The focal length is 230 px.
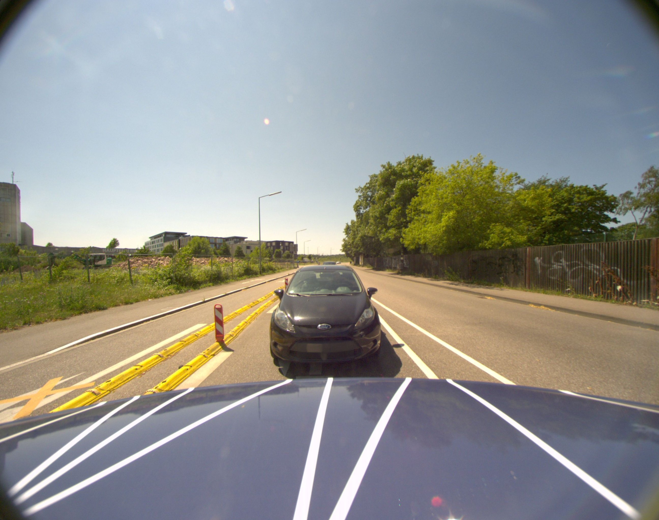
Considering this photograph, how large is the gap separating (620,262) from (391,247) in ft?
68.3

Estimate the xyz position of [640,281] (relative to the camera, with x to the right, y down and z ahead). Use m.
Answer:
(9.59, 0.59, 7.16)

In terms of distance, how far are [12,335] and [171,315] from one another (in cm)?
303

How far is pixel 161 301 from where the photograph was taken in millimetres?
9744

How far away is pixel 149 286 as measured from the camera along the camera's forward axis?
12.0 metres

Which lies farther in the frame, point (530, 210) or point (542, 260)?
point (530, 210)

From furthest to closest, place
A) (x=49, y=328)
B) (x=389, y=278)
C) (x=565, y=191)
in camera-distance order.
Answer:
(x=565, y=191), (x=389, y=278), (x=49, y=328)

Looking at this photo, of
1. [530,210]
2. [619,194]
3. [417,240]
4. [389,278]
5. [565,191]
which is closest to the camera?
[530,210]

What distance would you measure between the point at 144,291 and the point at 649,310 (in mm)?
18505

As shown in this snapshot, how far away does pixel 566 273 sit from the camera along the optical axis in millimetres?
9246

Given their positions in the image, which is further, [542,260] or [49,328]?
[542,260]

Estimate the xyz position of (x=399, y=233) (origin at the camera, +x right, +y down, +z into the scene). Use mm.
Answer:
(6338, -2667, 21472)

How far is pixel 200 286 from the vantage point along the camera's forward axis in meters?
14.0

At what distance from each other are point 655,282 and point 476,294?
16.3ft

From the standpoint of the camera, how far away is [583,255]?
342 inches

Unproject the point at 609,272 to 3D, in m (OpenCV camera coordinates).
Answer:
(9.30, 0.34, 7.72)

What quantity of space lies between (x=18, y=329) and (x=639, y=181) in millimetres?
82383

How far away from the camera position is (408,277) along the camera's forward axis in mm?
20857

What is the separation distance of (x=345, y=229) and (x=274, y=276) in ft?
139

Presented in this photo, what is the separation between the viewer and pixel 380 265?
3682cm

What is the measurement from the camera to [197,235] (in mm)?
65260

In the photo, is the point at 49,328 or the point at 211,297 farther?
the point at 211,297

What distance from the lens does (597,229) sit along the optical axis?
4193 centimetres
